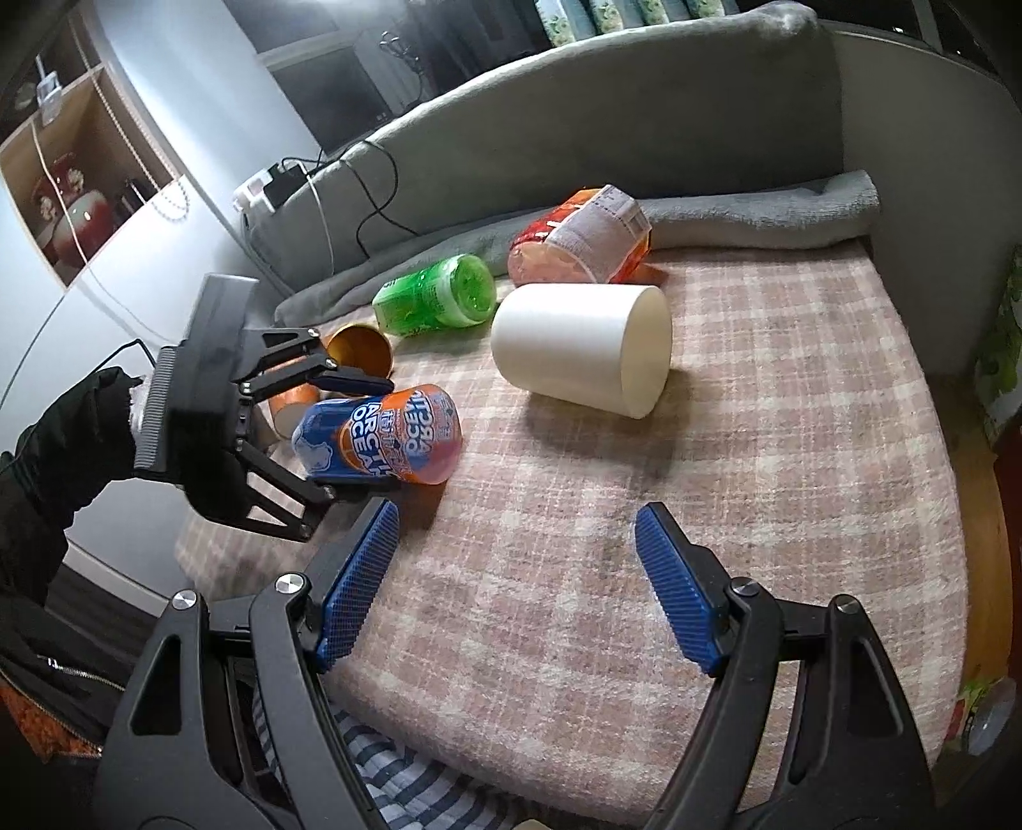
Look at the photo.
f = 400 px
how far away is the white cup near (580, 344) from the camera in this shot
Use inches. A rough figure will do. 8 in
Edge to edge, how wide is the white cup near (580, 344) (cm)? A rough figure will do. 7 cm
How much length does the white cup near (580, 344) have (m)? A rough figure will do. 0.11 m
